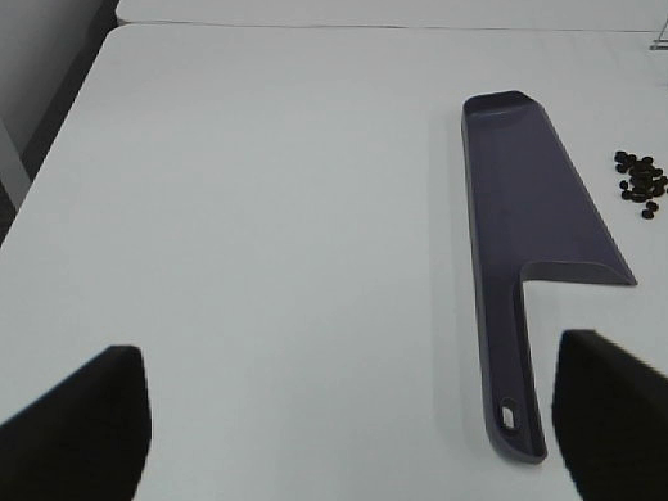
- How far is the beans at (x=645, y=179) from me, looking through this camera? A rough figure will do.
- about 48 centimeters
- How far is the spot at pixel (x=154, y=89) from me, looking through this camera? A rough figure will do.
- about 55 centimeters
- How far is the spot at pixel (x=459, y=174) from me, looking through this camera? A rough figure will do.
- about 49 centimeters
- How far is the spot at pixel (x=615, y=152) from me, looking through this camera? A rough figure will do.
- about 51 centimeters
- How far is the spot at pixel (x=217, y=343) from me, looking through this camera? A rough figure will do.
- about 40 centimeters
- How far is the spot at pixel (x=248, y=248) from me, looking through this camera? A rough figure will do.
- about 44 centimeters
